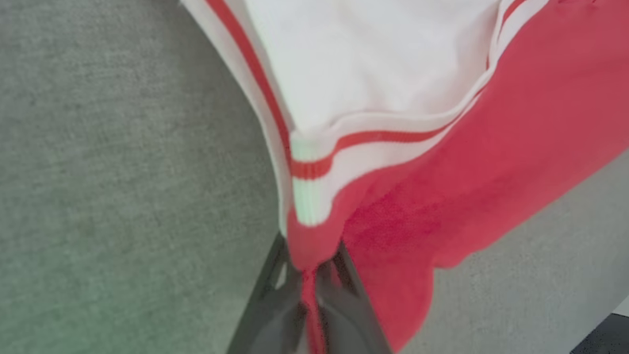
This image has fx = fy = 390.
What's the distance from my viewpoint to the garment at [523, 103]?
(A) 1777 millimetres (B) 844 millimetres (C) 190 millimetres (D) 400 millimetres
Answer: C
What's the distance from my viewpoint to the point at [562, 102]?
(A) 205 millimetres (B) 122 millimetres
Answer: A
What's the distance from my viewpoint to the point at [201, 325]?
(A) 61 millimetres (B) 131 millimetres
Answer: B
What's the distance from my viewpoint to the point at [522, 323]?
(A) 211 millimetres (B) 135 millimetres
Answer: A
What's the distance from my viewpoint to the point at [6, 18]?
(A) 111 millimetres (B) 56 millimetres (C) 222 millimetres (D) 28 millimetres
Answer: A
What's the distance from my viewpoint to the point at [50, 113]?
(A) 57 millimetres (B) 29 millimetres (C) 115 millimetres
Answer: C
